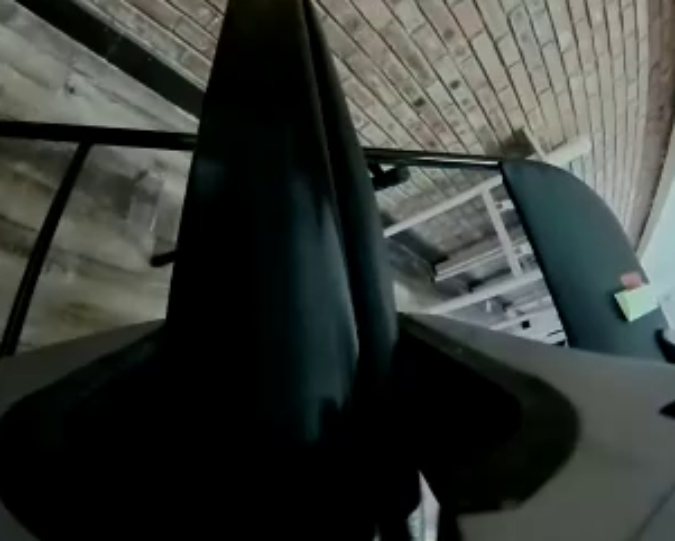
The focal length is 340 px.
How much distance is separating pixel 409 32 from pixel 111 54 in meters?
0.713

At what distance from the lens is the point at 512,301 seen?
2.713m

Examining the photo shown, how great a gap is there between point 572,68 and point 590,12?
190 mm

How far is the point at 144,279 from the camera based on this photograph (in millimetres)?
574

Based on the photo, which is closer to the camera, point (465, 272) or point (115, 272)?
point (115, 272)

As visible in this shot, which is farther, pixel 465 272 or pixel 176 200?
pixel 465 272

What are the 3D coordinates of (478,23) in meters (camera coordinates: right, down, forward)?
(0.364, -0.555, 0.642)

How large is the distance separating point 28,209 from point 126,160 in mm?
232

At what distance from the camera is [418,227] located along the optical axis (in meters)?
1.547

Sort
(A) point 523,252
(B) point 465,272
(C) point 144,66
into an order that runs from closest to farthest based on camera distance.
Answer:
(C) point 144,66 → (A) point 523,252 → (B) point 465,272

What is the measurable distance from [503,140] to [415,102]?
414 millimetres

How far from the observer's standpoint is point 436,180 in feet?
4.014

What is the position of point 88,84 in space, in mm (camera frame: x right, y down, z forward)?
(-530, -363, 521)

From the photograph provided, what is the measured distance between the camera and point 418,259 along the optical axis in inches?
71.55

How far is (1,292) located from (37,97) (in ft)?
1.218

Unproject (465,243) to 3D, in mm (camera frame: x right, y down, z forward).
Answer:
(677, -121, 1799)

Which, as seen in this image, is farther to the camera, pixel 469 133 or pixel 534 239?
pixel 469 133

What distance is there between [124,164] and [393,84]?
68.4 centimetres

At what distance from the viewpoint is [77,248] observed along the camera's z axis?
47.6 centimetres

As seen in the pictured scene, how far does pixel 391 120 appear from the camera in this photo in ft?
2.970

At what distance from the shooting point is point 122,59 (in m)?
0.570

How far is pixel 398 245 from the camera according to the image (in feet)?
5.418

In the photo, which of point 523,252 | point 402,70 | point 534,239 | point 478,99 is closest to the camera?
point 534,239
